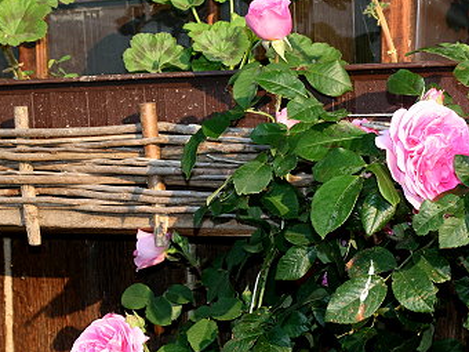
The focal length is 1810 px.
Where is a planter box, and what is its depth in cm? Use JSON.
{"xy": [131, 94], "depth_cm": 171.6}
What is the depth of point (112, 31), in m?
1.818
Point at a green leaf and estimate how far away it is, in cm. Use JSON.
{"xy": [17, 21], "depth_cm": 178.9}
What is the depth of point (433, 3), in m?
1.737
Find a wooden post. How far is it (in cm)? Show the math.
Pixel: (153, 180)
Endpoints: (146, 102), (162, 245)
Size in pixels = √((162 − 146)² + (245 − 102)²) = 144 px
Real size ≈ 13.2 cm
Distance = focal length × real size ÷ size in pixels = 1810 × 13.2 ÷ 144 = 165.9 cm
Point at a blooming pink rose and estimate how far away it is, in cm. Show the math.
Pixel: (425, 149)
Endpoints: (415, 207), (435, 102)
Size in pixels = √((435 − 415)² + (207 − 102)²) = 107 px
Real size ≈ 8.7 cm
Distance = focal length × real size ÷ size in pixels = 1810 × 8.7 ÷ 107 = 147.2 cm
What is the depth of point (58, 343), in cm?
192.1
